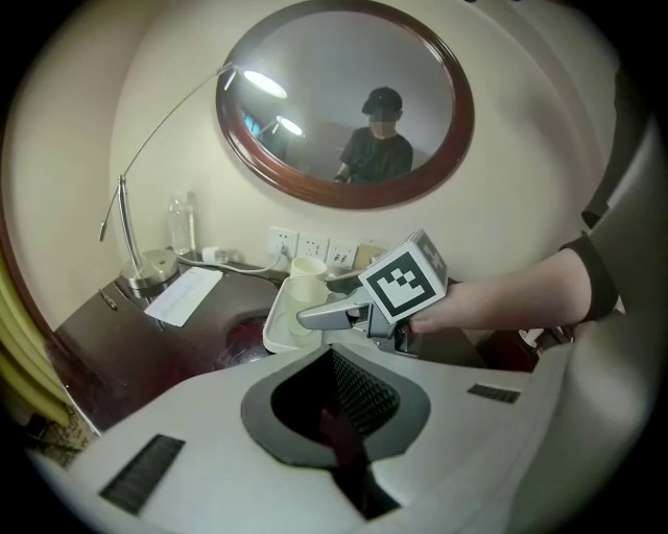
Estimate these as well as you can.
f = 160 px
Looking through the camera, point column 300, row 130 is about 34.8 cm away.
The 3D distance between point column 463, row 173 and point column 428, row 145 comes to 16.7 cm.
Looking through the camera, point column 463, row 173 is about 38.9 cm away.
